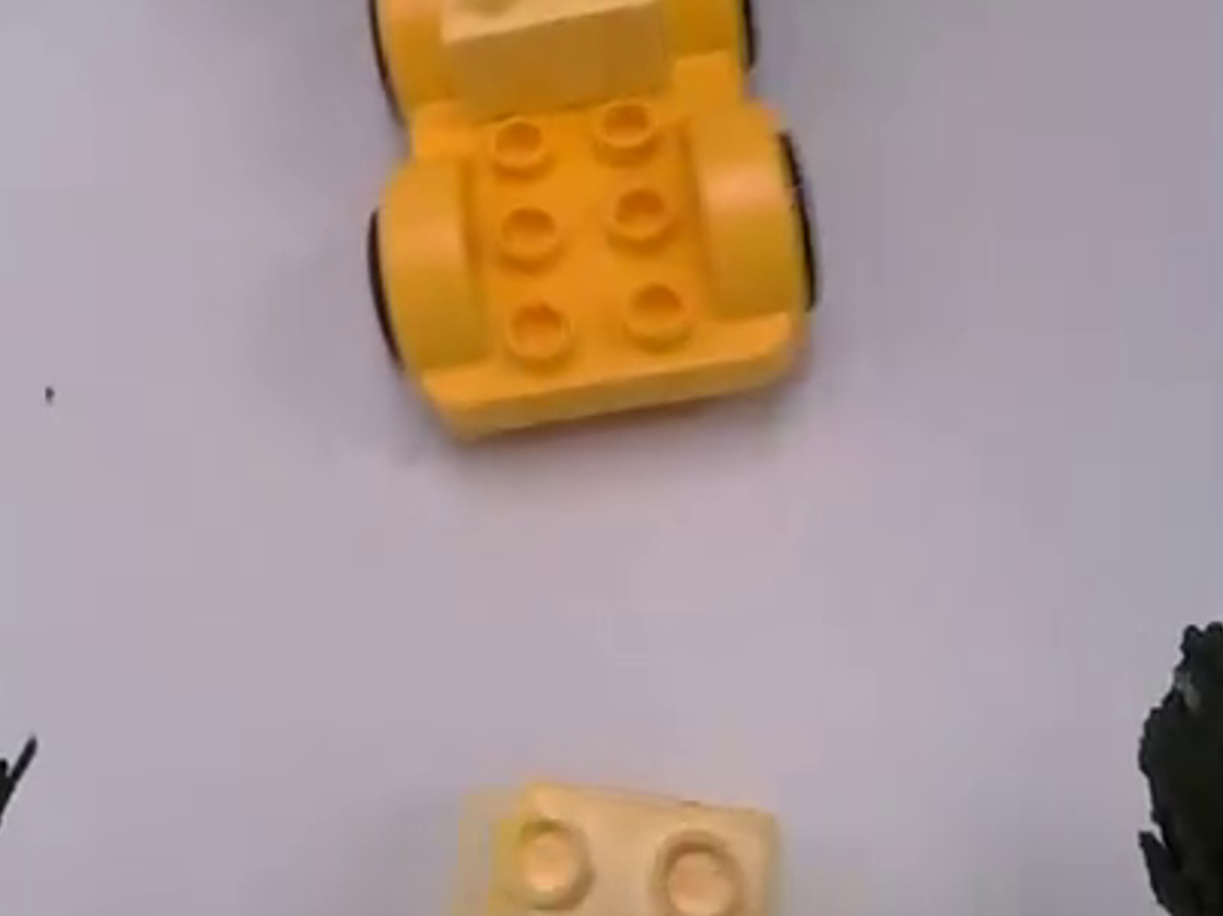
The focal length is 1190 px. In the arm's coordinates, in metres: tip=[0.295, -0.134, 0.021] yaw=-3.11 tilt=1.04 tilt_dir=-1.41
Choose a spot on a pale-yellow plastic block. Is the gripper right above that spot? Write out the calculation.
Pale-yellow plastic block: pixel (626, 896)
Spot straight below the gripper: (644, 806)
Error right in the image ~ -0.002 m
Error up in the image ~ -0.009 m
Image right, in the arm's axes = (cos(yaw), sin(yaw)) = (cos(-3.11), sin(-3.11)) = (-1.000, -0.032)
Image up, in the arm's axes = (-sin(yaw), cos(yaw)) = (0.032, -1.000)
Move = error right * image right + error up * image up = -0.002 * (-1.000, -0.032) + (-0.009) * (0.032, -1.000) = (0.002, 0.009) m
Goal = tip + move = (0.295, -0.134) + (0.002, 0.009) = (0.297, -0.125) m
Length of the move = sqrt(0.002**2 + 0.009**2) = 0.009 m
Lined up (within 0.02 m)? 0.009 < 0.02, so yes
